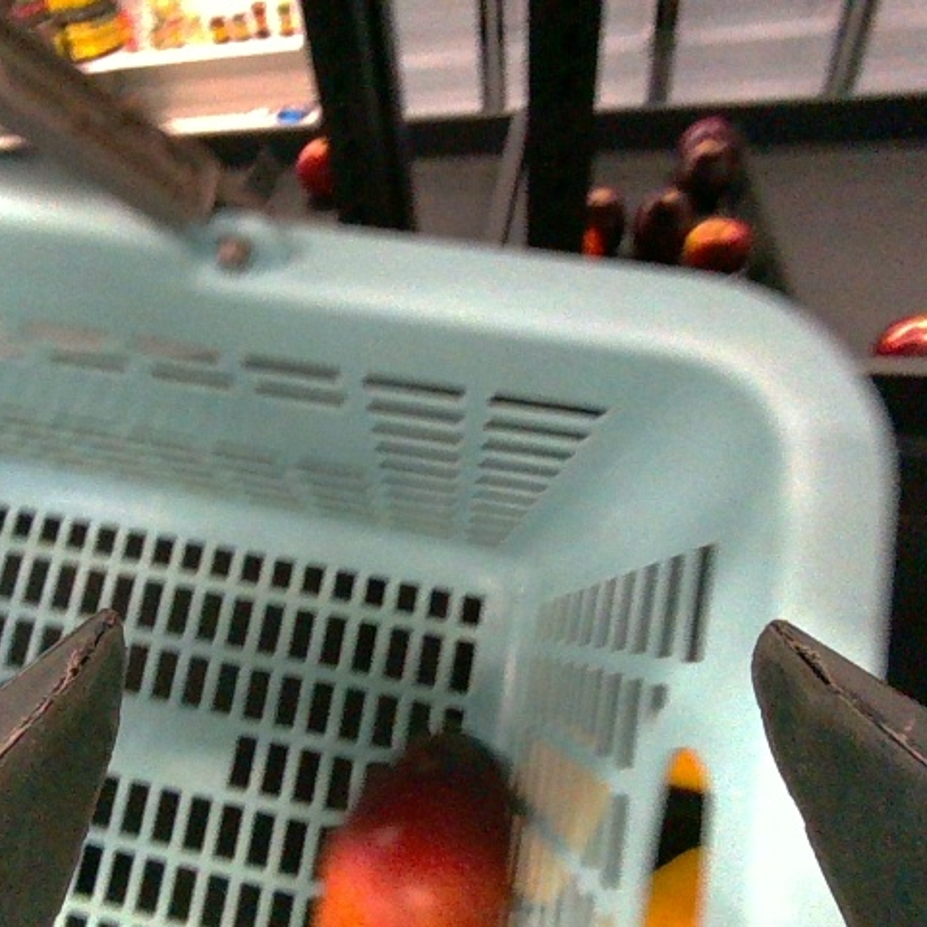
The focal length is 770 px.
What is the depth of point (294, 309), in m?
0.160
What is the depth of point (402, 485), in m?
0.259
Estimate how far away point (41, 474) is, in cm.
35.3
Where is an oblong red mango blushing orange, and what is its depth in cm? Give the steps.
Pixel: (420, 850)
Edge pixels: (338, 829), (514, 829)
Apparent size = 514 − 338 = 176 px
True size ≈ 6.6 cm
Depth = focal length × true size ÷ apparent size = 770 × 6.6 ÷ 176 = 28.9 cm
